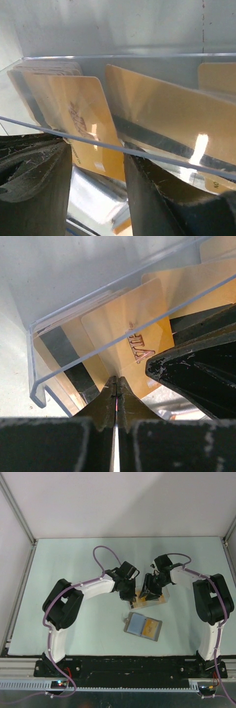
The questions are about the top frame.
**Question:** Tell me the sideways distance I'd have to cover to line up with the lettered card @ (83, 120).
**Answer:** 0.8 cm to the left.

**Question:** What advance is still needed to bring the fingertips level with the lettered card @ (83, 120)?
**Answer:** 0.6 cm.

